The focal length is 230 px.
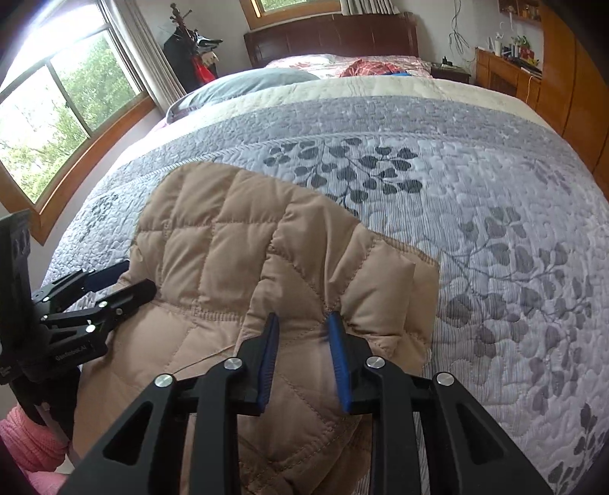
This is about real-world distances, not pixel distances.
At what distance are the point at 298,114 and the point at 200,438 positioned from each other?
43.7cm

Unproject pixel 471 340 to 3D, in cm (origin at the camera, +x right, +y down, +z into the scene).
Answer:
(12.0, 5.8, 12.9)

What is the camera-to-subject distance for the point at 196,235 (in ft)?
0.479

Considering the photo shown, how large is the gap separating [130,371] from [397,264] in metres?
0.179

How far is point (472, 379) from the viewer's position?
0.115 meters

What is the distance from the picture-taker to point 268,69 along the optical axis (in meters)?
0.751

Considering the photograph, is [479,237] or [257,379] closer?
[257,379]

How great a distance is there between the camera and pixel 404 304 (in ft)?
0.354

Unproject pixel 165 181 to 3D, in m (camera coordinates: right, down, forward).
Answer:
(-0.125, -0.070, 0.176)

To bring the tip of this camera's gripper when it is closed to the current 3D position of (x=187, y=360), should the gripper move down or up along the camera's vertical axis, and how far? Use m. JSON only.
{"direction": "down", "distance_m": 0.021}

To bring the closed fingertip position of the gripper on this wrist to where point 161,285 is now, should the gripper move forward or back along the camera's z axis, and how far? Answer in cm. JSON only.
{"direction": "forward", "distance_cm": 2.3}

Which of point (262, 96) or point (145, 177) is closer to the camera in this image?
point (145, 177)

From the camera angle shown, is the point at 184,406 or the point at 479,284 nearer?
the point at 184,406

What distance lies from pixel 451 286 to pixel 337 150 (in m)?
0.210

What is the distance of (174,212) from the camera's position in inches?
6.24

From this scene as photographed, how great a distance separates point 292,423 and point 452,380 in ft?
0.233

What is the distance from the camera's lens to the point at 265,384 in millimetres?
74

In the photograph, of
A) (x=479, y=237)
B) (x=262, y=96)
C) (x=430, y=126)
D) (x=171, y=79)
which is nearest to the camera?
(x=479, y=237)

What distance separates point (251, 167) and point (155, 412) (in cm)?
30.4

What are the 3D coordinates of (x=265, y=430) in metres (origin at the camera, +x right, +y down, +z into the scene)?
(-0.018, 0.079, 0.086)

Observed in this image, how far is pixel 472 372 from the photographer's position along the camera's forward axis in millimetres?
117

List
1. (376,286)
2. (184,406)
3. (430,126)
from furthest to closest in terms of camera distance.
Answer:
1. (430,126)
2. (376,286)
3. (184,406)

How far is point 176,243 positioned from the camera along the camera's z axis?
0.492 feet

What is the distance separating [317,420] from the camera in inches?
3.49

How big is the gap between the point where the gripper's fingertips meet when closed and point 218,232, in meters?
0.078

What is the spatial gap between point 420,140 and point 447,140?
42 millimetres

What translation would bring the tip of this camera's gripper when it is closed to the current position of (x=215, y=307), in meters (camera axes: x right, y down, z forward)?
(-0.054, -0.008, 0.002)
